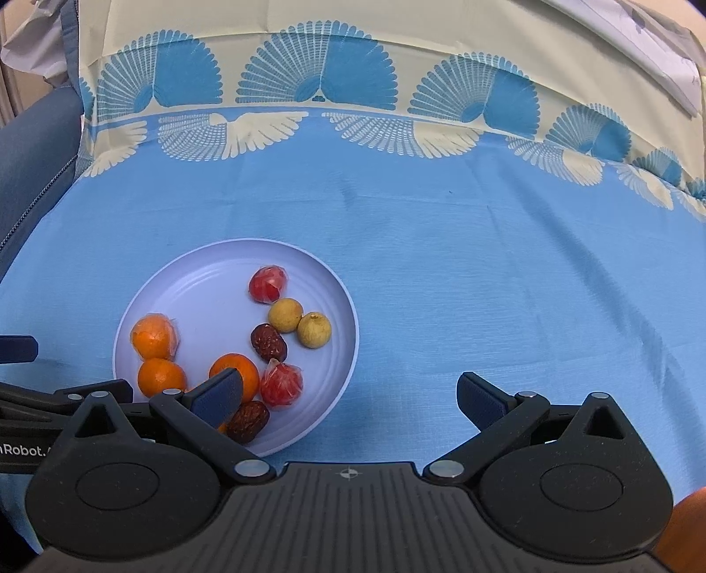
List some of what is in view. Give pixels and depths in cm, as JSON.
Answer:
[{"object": "tablecloth", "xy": [441, 273], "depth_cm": 31.4}, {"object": "plate", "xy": [199, 287], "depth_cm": 28.7}]

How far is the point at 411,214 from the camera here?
0.37m

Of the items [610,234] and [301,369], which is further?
[610,234]

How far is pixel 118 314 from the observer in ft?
0.87

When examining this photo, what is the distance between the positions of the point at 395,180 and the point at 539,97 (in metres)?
0.41

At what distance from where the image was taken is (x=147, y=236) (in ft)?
1.09

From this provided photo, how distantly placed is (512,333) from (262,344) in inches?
8.46

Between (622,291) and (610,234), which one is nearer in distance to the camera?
(622,291)

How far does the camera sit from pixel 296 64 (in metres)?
0.45

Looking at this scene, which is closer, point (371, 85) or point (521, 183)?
point (521, 183)

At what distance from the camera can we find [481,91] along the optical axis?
0.49m

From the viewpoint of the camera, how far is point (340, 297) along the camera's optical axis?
26.5 cm

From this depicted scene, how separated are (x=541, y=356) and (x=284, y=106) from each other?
21.29 inches

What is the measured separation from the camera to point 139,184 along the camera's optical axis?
1.316ft

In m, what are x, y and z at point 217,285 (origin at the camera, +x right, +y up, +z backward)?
(-0.123, 0.009, -0.289)

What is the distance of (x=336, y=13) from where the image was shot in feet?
1.30

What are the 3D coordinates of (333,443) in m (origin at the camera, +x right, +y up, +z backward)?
(-0.011, -0.101, -0.210)

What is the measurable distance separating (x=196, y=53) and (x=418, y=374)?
0.60 m
